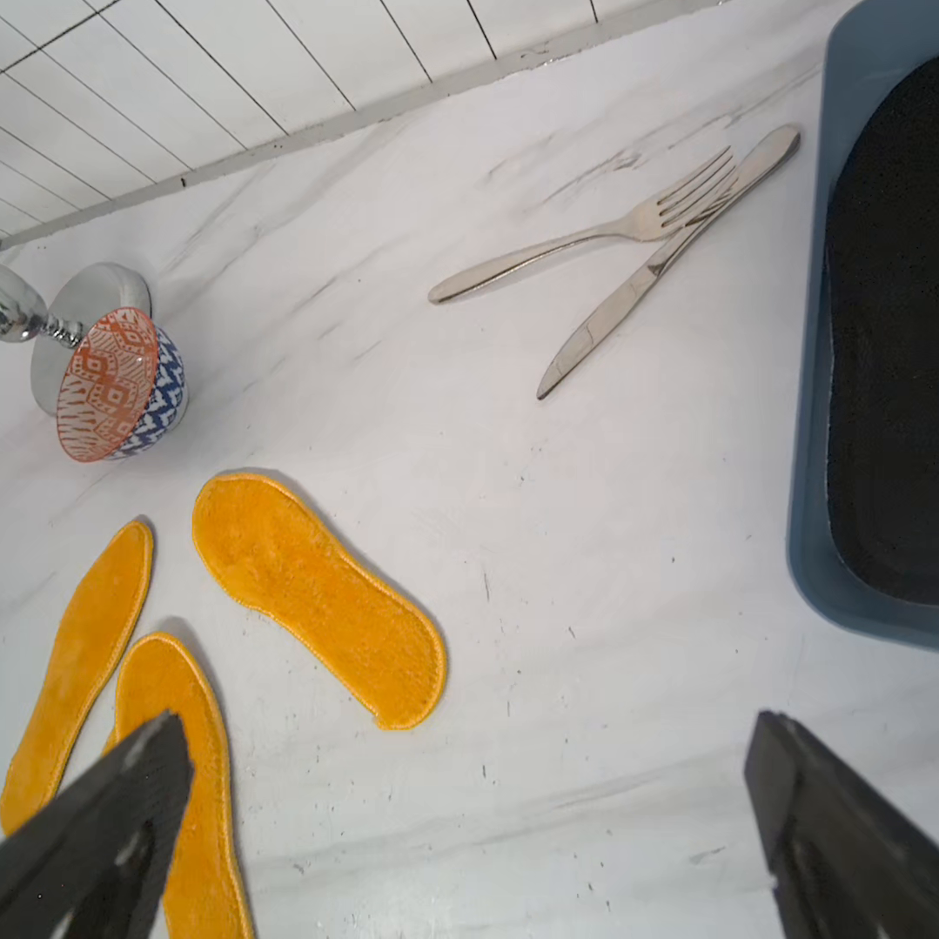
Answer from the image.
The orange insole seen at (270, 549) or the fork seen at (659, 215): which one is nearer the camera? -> The fork.
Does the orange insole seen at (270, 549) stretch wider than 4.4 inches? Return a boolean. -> False
